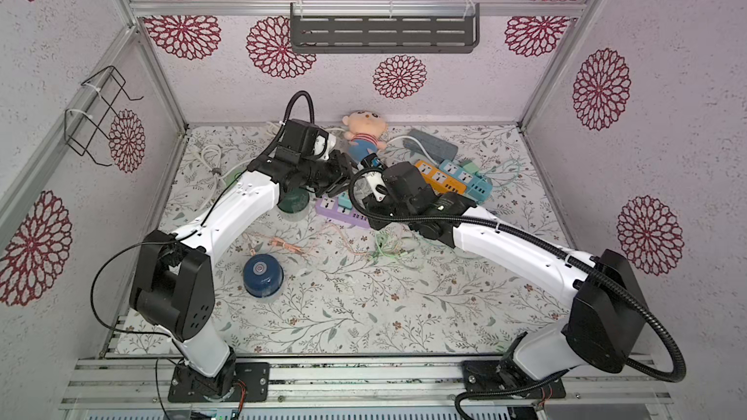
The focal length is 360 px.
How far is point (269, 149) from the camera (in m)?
0.690
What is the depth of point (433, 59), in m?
1.098
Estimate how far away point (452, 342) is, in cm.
81.0
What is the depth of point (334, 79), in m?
1.152
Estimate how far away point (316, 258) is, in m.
0.939
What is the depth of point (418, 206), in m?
0.622
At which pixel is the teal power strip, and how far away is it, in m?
(479, 187), 1.043 m
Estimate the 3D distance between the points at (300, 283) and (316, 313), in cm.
8.3
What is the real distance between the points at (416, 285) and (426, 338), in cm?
12.1
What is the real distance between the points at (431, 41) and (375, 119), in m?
0.293
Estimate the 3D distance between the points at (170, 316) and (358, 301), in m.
0.502
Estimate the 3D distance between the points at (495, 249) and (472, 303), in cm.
40.7
